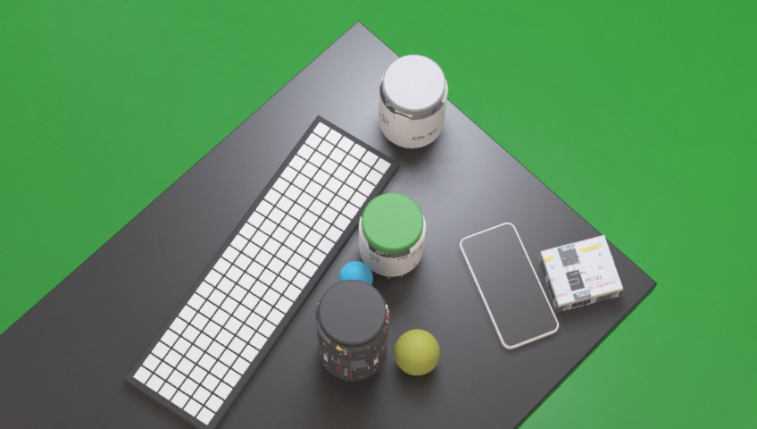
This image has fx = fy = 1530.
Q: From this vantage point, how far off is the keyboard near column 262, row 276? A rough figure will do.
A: Depth: 1.9 m.
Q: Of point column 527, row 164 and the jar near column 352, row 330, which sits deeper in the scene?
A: The farther one is point column 527, row 164.
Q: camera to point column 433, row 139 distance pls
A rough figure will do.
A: Maybe 2.0 m.
